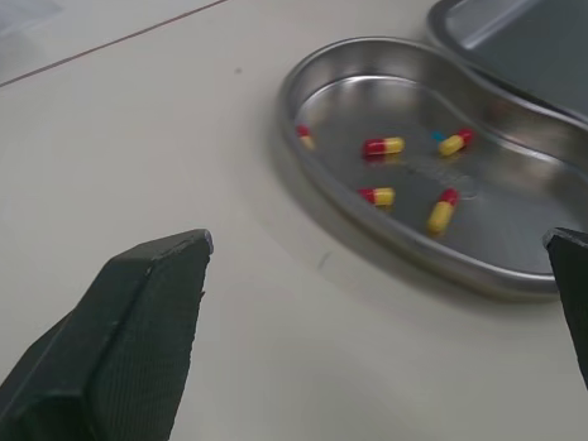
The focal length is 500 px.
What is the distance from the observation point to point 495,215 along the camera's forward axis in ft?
0.707

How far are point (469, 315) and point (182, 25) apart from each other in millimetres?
244

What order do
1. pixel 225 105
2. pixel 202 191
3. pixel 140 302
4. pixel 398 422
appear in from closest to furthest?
pixel 140 302
pixel 398 422
pixel 202 191
pixel 225 105

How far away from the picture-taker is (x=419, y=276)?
19.2 centimetres

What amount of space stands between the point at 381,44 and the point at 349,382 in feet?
0.609

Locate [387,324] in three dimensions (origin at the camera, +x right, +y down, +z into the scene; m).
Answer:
(0.034, 0.037, 0.178)

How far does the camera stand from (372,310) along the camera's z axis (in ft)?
0.598

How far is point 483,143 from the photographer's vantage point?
9.68 inches

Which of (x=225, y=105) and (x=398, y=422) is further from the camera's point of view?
(x=225, y=105)

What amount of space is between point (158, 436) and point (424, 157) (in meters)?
0.194

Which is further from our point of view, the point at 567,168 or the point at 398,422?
the point at 567,168

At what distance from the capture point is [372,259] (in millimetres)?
197

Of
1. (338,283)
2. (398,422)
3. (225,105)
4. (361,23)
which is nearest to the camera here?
(398,422)

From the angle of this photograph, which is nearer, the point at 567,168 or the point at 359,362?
the point at 359,362

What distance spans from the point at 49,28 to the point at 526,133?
28.2 centimetres

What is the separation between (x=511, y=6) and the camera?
33.3cm

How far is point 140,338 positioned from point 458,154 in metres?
0.205

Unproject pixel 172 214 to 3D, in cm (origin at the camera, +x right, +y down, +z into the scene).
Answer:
(-5.0, -0.3, 21.4)

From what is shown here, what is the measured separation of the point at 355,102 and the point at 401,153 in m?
0.043

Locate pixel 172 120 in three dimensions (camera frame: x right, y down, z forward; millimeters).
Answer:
(-60, -50, 252)

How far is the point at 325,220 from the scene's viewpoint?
0.211 m

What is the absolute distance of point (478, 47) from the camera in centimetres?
30.4

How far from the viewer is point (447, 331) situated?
0.175 metres
